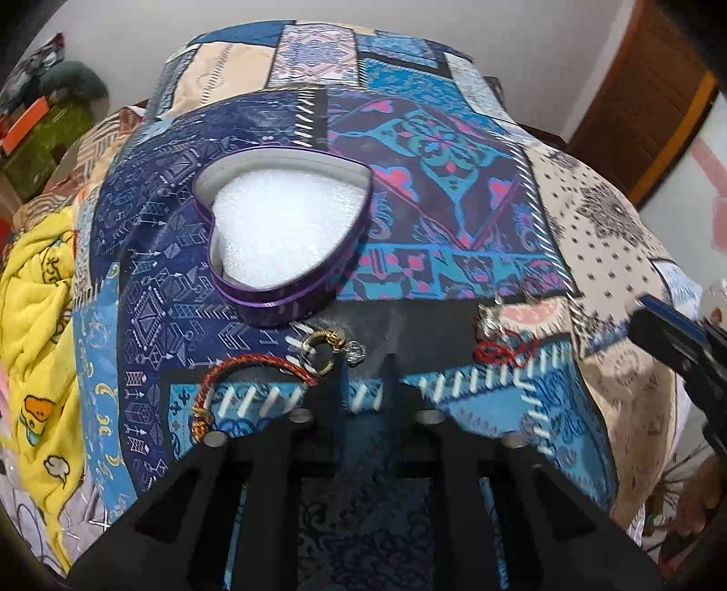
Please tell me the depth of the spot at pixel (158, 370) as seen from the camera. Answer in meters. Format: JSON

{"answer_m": 0.110}

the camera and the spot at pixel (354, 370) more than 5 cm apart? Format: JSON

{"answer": true}

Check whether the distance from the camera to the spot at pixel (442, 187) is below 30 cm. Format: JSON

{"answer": true}

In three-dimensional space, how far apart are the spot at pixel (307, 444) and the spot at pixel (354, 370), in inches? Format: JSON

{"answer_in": 2.2}

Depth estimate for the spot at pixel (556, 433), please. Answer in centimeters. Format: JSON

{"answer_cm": 11.4}

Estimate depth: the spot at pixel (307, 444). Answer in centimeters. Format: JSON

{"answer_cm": 7.0}

